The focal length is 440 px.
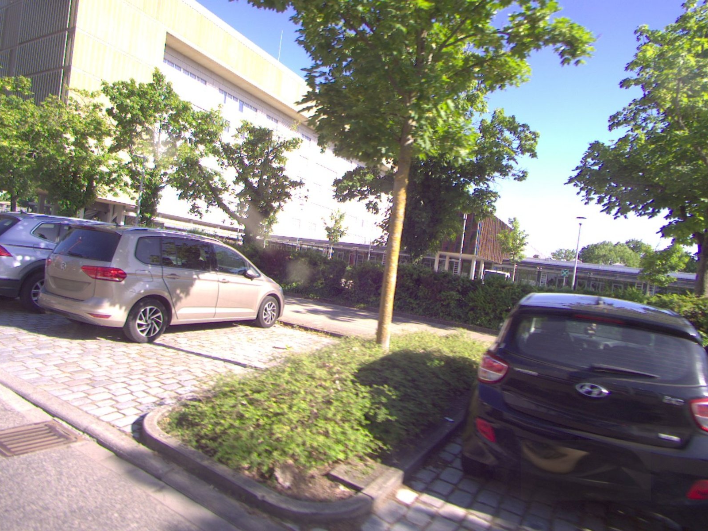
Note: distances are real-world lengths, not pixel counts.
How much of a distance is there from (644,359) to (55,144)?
91.5 ft

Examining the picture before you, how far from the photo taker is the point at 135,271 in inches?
240

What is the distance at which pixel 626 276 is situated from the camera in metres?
45.3

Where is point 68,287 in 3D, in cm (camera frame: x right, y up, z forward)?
(-396, -30, 600)

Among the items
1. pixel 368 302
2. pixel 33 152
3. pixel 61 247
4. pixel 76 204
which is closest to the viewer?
pixel 61 247

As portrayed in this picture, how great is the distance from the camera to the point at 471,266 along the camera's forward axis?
4462 cm

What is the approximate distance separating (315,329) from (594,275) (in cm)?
4488

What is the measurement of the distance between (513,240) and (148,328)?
89.8 ft

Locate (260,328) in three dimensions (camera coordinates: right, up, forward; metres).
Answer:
(-1.85, -1.20, 8.58)

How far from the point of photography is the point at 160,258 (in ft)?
21.5

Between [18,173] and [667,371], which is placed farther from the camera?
[18,173]

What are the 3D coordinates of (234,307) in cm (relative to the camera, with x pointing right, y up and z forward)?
(-217, -73, 788)

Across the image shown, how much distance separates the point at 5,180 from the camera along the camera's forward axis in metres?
35.8

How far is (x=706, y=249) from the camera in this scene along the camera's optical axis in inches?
424

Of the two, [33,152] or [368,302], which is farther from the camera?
[33,152]

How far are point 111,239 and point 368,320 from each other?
20.8ft

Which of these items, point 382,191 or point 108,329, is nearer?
point 108,329

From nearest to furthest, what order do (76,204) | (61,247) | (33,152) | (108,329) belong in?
(61,247)
(108,329)
(33,152)
(76,204)

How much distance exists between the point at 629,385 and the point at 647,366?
369 millimetres

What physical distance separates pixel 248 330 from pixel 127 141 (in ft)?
65.1

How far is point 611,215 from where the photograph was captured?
11.6 m

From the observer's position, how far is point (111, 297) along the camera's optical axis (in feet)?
19.4

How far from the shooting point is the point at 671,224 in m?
12.5
